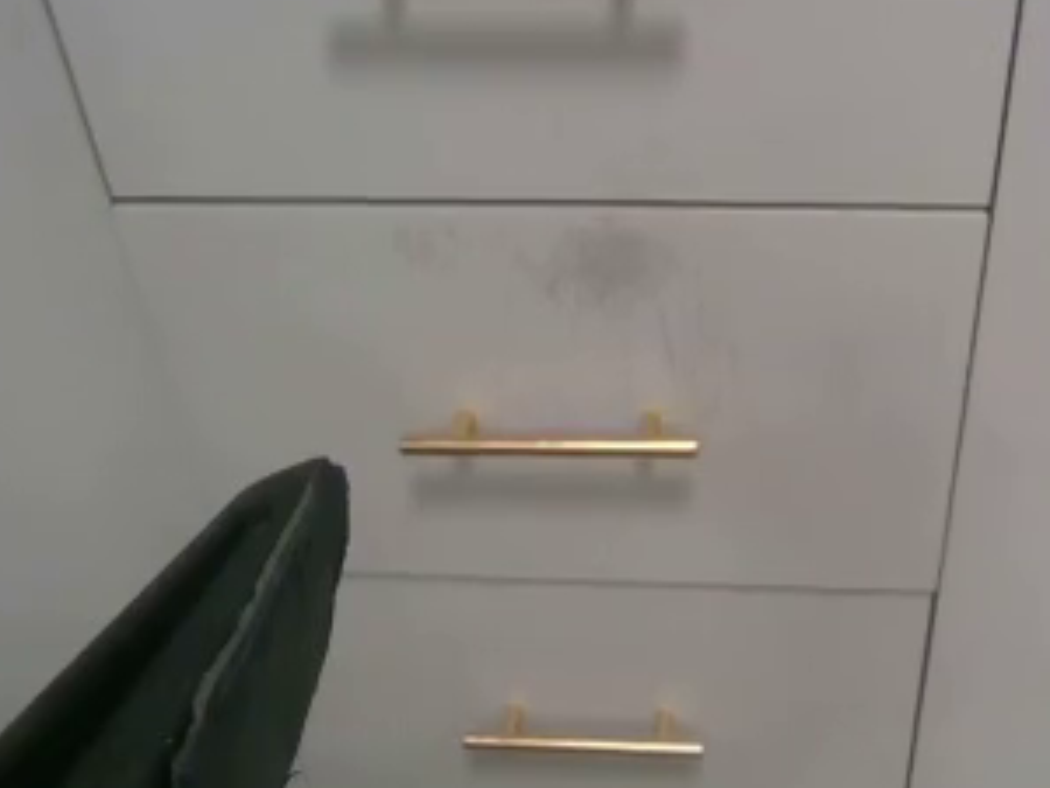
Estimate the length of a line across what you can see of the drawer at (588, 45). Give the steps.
Actual size ≈ 40.2 cm
Edge pixels: (64, 45), (1009, 45)
Size in pixels = 1009 - 64 = 945 px
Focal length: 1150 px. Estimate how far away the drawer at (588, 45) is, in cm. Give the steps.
Distance = focal length × actual size / size in pixels = 1150 × 40.2 / 945 = 48.9 cm
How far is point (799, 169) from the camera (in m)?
0.50
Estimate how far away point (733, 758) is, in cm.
75.9
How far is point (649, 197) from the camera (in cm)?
51.7
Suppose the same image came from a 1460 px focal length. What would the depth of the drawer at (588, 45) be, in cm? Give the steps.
Distance = focal length × actual size / size in pixels = 1460 × 40.2 / 945 = 62.1 cm
